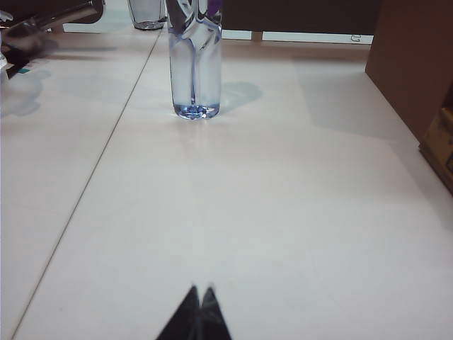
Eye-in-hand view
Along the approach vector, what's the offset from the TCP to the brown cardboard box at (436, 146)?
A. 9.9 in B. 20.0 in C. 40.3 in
A
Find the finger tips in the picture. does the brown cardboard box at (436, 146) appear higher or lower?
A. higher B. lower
A
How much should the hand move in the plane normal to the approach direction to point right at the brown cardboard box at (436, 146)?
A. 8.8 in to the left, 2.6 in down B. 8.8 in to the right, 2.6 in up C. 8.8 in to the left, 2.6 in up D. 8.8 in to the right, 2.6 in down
D
